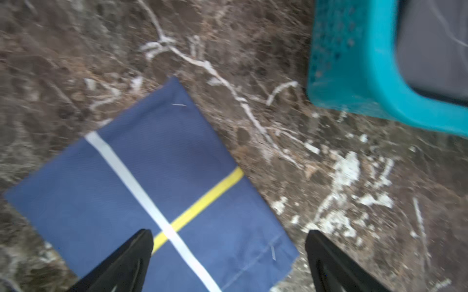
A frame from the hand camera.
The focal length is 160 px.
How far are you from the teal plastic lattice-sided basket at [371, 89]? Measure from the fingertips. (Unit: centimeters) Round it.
around 10cm
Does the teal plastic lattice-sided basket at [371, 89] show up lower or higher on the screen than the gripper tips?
higher
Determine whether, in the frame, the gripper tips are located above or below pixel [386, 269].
above
